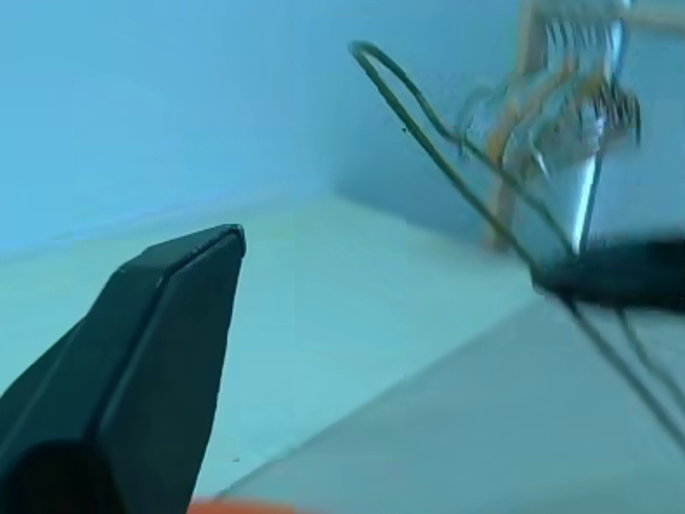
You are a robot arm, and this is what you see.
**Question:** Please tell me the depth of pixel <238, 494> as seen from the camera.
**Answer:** approximately 39.5 cm

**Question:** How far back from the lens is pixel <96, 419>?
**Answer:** approximately 6.4 cm

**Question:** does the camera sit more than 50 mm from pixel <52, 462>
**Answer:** yes

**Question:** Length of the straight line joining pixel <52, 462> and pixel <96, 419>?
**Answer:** approximately 0.5 cm

